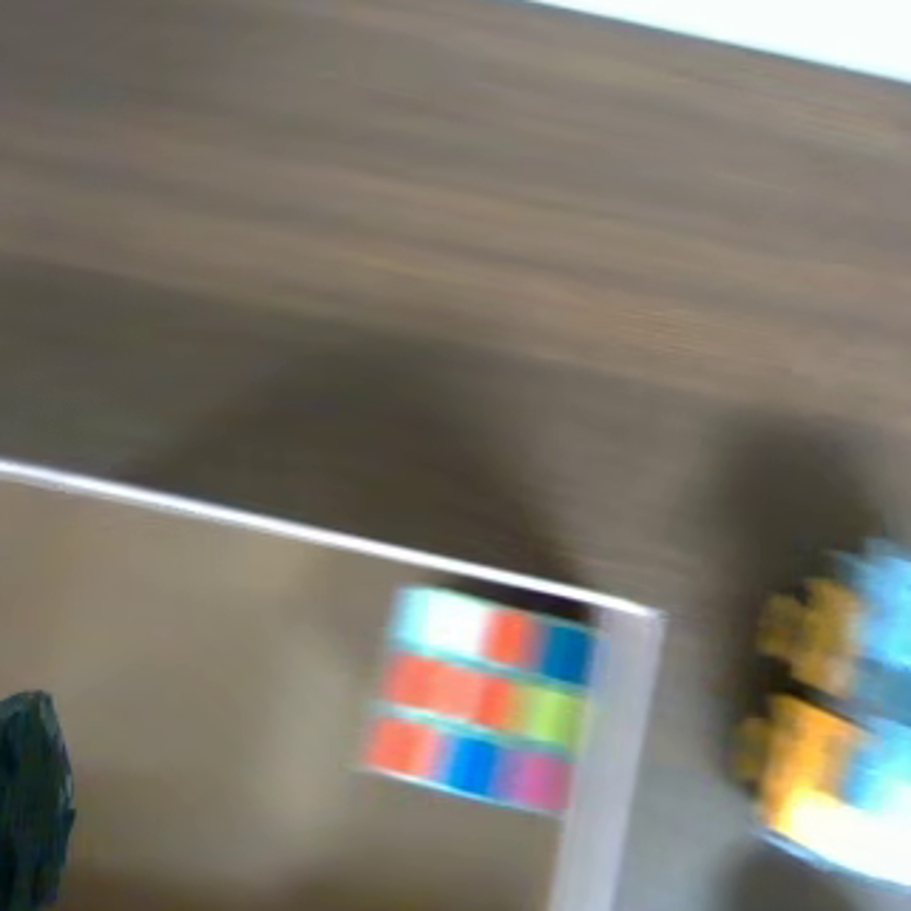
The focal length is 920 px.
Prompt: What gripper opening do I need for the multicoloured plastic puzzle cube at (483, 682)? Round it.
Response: 0.06m

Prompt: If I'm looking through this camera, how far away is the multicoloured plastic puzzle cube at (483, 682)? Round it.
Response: 0.27m

